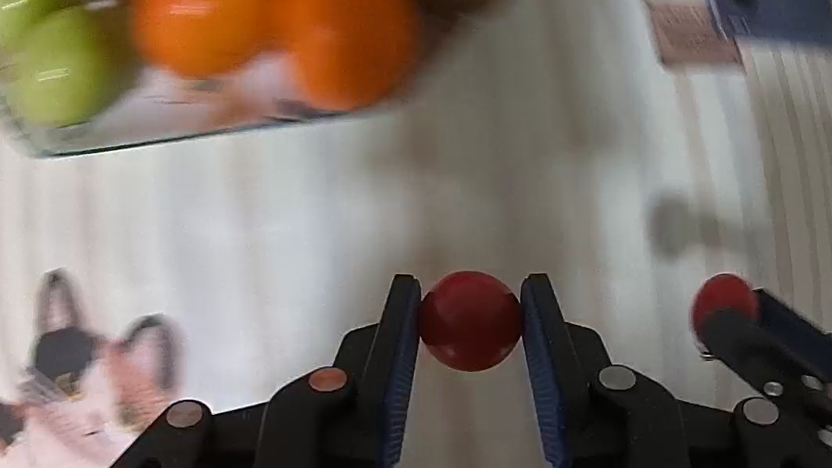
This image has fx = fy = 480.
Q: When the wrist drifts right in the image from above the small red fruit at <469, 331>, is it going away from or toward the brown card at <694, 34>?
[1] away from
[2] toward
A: 2
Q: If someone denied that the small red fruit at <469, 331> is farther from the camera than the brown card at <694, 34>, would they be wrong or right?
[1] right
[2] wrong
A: 1
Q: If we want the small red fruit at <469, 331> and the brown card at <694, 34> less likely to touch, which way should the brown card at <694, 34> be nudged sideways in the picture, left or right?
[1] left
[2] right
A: 2
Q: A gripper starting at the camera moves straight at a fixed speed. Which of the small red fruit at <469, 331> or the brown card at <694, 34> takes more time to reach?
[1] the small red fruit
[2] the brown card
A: 2
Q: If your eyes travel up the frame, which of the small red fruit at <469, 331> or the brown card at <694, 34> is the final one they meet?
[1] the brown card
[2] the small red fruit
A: 1
